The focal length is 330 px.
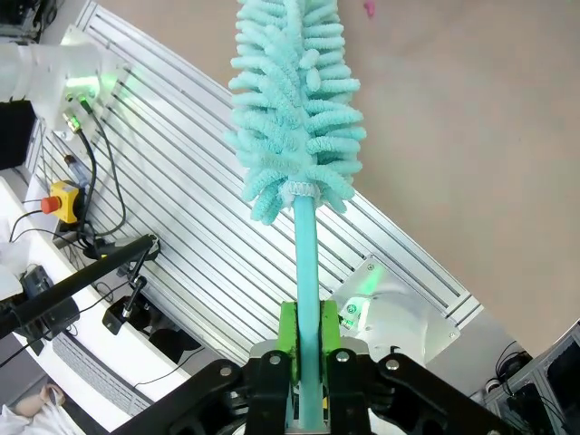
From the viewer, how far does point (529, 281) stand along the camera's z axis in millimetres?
348

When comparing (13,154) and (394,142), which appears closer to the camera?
(394,142)

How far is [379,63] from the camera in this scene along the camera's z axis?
32.5 cm

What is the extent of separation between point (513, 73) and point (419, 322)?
40.5 centimetres

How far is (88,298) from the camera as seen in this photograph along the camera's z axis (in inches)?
23.91

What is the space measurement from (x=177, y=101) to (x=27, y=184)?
6.253 ft

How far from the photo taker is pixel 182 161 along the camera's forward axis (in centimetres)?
57.0

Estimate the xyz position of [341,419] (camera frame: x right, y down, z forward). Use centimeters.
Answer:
(1.4, 5.1, 7.5)

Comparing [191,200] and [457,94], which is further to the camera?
[191,200]

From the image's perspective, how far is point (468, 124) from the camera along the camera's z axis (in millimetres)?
319

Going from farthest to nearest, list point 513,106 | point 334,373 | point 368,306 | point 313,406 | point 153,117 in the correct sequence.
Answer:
point 153,117 > point 368,306 > point 513,106 > point 313,406 > point 334,373

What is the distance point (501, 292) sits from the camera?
0.362 m

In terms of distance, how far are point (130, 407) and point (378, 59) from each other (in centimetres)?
89.0

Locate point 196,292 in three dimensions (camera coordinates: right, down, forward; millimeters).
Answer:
(-189, 139, 647)

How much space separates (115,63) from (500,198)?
2.282 ft

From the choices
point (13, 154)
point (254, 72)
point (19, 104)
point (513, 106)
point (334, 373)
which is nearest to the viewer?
point (334, 373)

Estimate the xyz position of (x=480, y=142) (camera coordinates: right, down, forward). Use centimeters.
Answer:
(21.9, -9.3, 32.1)

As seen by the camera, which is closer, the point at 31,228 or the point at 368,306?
the point at 368,306

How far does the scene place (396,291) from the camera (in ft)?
1.761

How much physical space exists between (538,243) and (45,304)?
24.11 inches

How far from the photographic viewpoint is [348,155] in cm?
14.2

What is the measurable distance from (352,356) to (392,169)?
0.292 m

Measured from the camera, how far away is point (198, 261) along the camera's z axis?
2.046 feet
